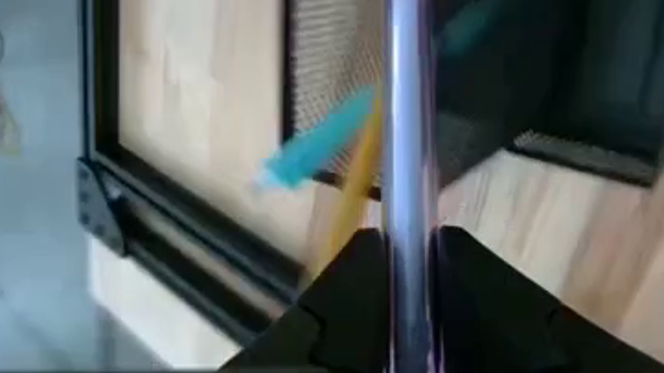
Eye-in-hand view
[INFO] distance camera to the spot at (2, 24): 2.38 m
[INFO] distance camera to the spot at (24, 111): 2.50 m
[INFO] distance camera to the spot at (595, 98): 0.22 m
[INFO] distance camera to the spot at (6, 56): 2.45 m
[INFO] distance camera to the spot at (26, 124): 2.52 m
